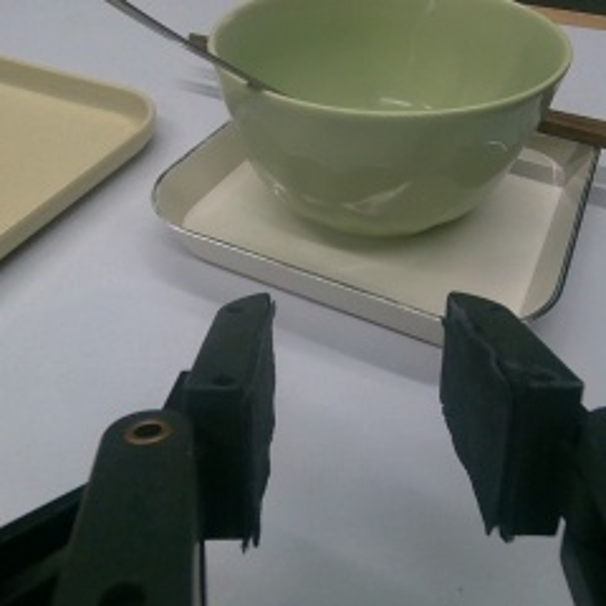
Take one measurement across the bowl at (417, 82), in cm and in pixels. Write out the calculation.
Actual size ≈ 9.6 cm
Edges: (233, 118), (541, 118)
Size in pixels = 541 - 233 = 308 px
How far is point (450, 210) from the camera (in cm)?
18.9
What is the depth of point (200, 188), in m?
0.231
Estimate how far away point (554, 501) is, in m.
0.073
